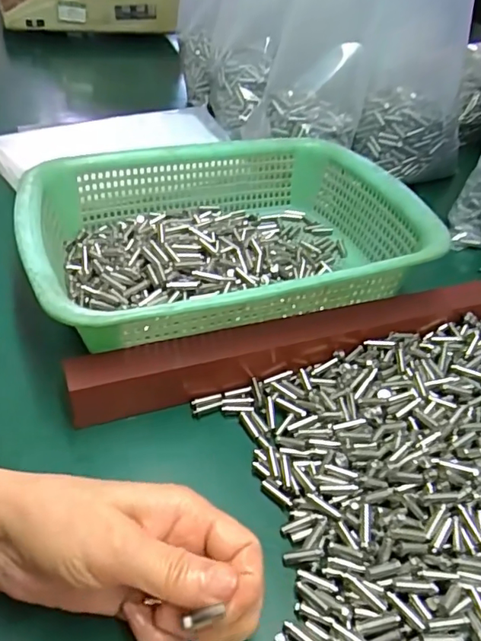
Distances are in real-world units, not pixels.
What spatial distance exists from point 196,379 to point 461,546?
18.4 centimetres

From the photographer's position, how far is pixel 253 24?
25.03 inches

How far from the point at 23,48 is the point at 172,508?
100.0cm

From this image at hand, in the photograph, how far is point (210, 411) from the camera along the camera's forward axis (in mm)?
335

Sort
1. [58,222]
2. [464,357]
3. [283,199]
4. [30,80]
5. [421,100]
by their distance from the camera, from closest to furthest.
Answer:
[464,357], [58,222], [283,199], [421,100], [30,80]

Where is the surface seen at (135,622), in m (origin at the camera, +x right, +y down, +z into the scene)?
(-0.045, 0.129, 0.216)

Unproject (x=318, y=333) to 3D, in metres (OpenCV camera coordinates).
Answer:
(0.054, 0.009, 0.348)

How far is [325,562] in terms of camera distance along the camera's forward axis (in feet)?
0.859

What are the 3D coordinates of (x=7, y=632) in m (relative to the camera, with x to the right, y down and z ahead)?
(-0.106, 0.142, 0.230)

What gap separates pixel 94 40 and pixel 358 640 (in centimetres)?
108.8

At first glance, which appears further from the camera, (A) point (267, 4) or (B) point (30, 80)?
(B) point (30, 80)

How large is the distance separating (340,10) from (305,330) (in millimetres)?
387

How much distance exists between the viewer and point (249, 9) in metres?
0.636

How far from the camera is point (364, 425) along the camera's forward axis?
0.322m

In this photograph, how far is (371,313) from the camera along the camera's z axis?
37.2cm

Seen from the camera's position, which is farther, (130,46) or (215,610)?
(130,46)

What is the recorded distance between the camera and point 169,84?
102.9 centimetres

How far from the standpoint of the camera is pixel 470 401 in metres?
0.345

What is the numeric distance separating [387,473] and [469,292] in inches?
7.16

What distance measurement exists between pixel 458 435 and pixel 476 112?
57.4cm

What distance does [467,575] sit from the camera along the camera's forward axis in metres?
0.257

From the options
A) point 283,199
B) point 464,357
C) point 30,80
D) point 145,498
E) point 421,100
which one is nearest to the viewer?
point 145,498

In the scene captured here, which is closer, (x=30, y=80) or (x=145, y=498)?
(x=145, y=498)
